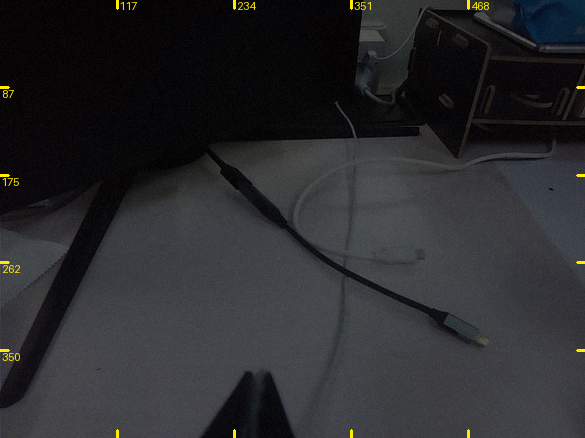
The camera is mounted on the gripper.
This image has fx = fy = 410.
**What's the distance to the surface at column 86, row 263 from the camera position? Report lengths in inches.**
12.1 in

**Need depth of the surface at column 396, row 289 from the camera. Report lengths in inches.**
11.7 in

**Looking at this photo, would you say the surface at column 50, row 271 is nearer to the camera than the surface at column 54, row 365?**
no

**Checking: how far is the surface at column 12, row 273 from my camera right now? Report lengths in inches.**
11.6 in

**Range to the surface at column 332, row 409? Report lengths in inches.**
8.9 in

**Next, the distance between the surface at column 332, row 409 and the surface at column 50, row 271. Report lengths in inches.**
8.7 in

